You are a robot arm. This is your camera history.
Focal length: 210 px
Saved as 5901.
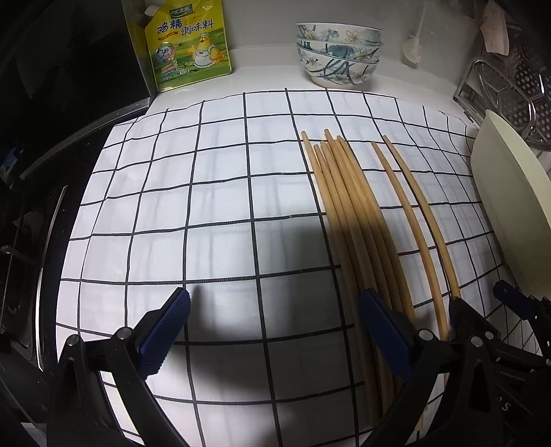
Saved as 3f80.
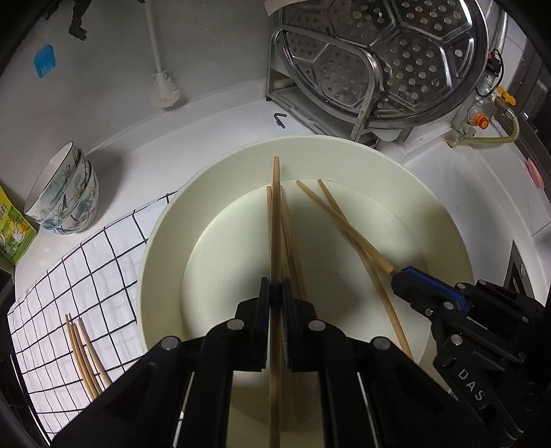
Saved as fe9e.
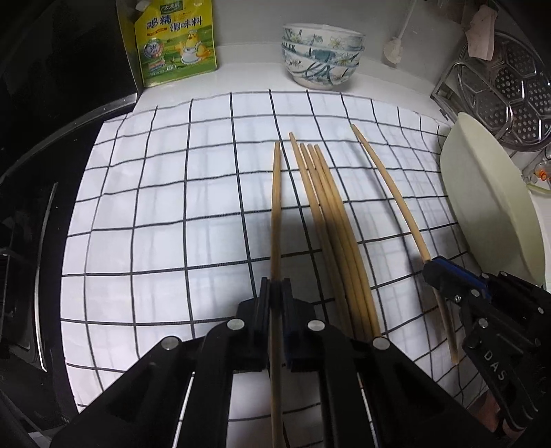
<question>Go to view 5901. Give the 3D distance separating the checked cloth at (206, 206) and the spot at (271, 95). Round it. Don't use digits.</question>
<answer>Fourteen centimetres</answer>
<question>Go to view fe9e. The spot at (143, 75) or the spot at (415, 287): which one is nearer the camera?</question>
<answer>The spot at (415, 287)</answer>
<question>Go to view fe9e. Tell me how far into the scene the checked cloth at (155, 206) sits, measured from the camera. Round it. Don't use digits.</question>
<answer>Sixteen centimetres</answer>
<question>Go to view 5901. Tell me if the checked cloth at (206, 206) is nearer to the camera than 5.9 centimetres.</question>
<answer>Nope</answer>
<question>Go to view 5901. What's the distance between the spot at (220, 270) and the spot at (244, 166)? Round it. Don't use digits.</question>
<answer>Nine centimetres</answer>
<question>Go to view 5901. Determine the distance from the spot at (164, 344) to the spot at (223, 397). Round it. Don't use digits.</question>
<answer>Five centimetres</answer>
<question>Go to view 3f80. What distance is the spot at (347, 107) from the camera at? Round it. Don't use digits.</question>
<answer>Twenty-four centimetres</answer>
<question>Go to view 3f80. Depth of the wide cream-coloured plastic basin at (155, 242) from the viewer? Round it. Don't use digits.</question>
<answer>Thirteen centimetres</answer>
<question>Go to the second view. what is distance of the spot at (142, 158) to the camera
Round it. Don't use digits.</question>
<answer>Twenty-eight centimetres</answer>
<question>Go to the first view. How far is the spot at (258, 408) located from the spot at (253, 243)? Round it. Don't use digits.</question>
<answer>Ten centimetres</answer>
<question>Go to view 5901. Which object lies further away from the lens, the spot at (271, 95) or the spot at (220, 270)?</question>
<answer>The spot at (271, 95)</answer>
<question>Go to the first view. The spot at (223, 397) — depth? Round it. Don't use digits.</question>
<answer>Nine centimetres</answer>
